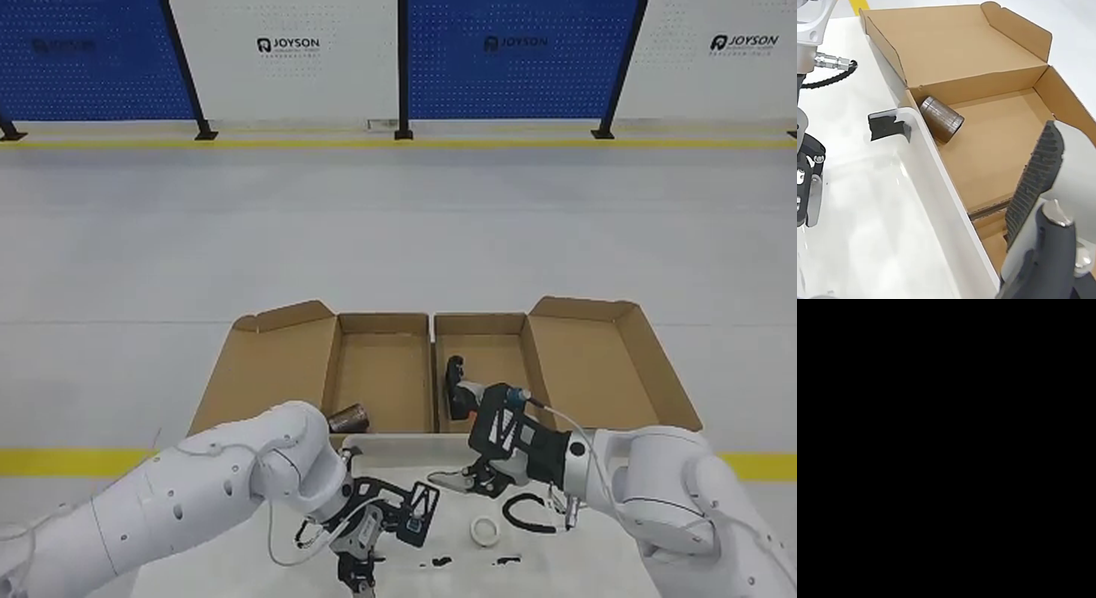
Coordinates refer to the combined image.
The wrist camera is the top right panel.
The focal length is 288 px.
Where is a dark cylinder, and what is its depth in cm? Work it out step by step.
Pixel: (942, 117)
Edge pixels: (919, 105), (956, 133)
Size in the image = √((956 - 919)² + (133 - 105)²) = 46 px
Actual size ≈ 7.4 cm
Distance = focal length · actual size / size in the image = 288 · 7.4 / 46 = 46.3 cm
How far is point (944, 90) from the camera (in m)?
0.49
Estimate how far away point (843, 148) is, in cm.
45.4
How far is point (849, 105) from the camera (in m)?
0.50
